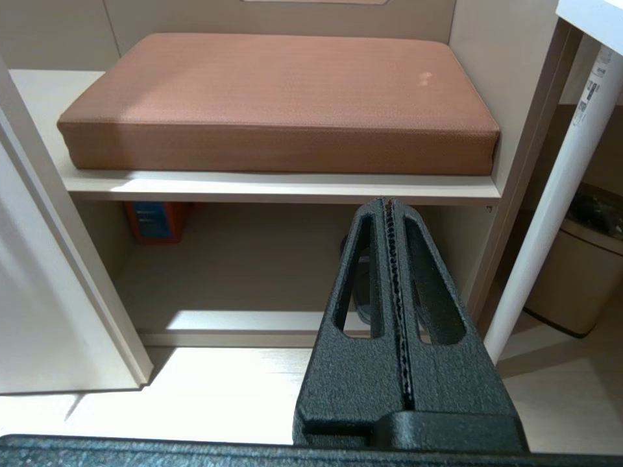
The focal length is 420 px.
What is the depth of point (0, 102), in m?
0.459
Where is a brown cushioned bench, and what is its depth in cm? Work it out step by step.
Pixel: (278, 97)
Opposite edges: (75, 100), (486, 107)
Size in pixels = √((486 − 75)² + (107 − 100)²) = 411 px
Physical size ≈ 64.4 cm
Distance = focal length × physical size ÷ size in pixels = 420 × 64.4 ÷ 411 = 65.8 cm
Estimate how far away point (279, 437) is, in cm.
76.6
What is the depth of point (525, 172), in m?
0.608
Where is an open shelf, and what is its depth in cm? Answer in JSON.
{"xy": [252, 286], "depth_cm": 95.2}
